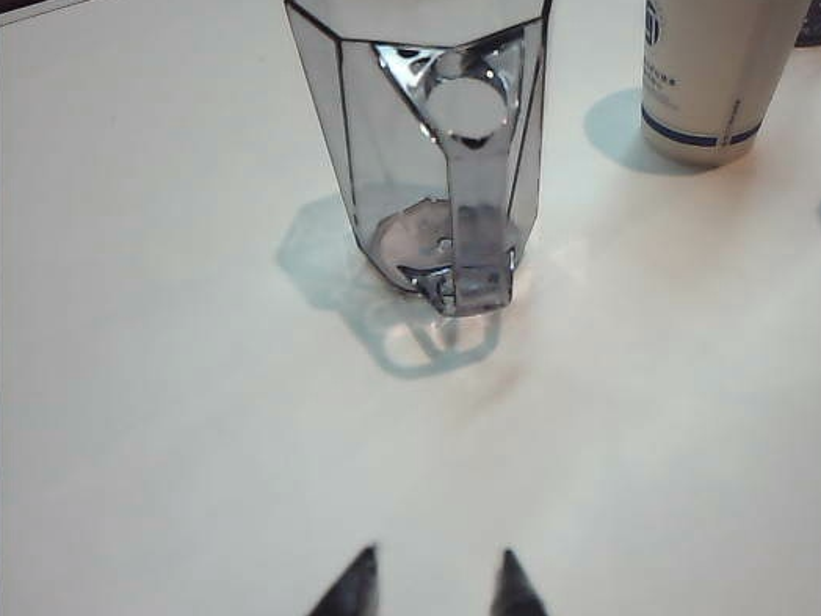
To aim straight at the white paper cup located at (701, 41), how far up or down in the gripper's own frame should the gripper travel? Use centimetres. Answer: 3.1 cm up
How far into the scene is the white paper cup located at (701, 41), counting from the camera? Use centimetres. Answer: 27.5 cm
Where is the white paper cup located at (701, 41) left-right relative to the gripper fingers, and how far? Use centimetres. Answer: 8.2 cm to the right
